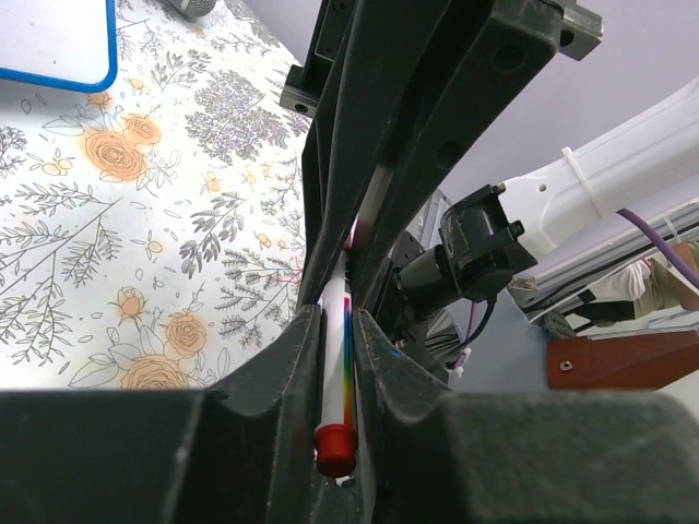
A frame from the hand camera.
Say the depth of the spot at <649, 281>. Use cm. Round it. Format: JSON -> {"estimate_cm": 136}
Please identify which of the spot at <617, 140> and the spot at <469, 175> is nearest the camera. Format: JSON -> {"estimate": "spot at <617, 140>"}
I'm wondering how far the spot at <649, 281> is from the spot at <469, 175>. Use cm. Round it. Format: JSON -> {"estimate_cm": 104}
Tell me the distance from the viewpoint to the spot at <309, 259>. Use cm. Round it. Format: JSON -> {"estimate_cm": 17}
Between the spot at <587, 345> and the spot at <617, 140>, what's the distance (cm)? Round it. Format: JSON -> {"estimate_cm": 41}
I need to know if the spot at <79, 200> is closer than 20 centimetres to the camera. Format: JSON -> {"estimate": false}
